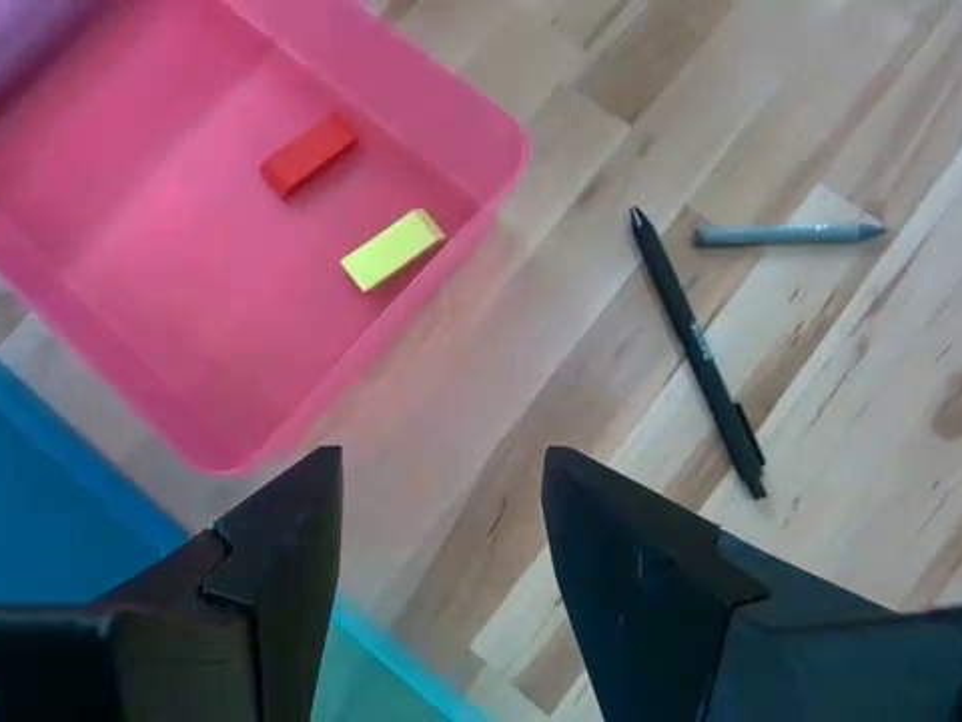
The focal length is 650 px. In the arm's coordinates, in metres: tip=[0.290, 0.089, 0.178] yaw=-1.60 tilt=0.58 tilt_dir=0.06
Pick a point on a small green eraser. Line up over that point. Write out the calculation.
Small green eraser: pixel (375, 261)
Going straight down, the gripper lands at: (444, 506)
Gap right in the image: about -0.030 m
Gap up in the image: about 0.116 m
Image right, in the arm's axes = (cos(yaw), sin(yaw)) = (cos(-1.60), sin(-1.60)) = (-0.029, -1.000)
Image up, in the arm's axes = (-sin(yaw), cos(yaw)) = (1.000, -0.029)
Move = gap right * image right + gap up * image up = -0.030 * (-0.029, -1.000) + 0.116 * (1.000, -0.029) = (0.117, 0.027) m
Goal = tip + move = (0.290, 0.089) + (0.117, 0.027) = (0.407, 0.116) m
Distance to move = sqrt(0.117^2 + 0.027^2) = 0.120 m
Lined up before the move (within 0.02 m)? 0.120 >= 0.02, so no
